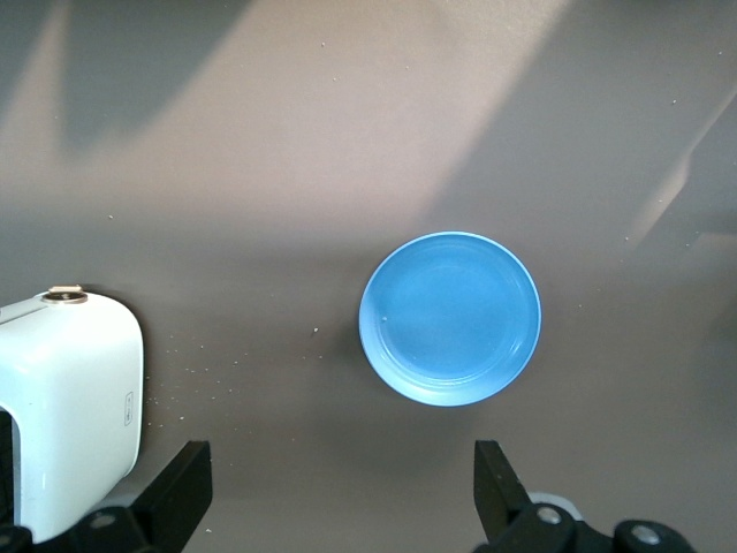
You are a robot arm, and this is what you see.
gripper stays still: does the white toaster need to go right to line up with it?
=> yep
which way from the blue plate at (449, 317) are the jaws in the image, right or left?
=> left
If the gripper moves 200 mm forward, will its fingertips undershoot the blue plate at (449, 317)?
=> yep
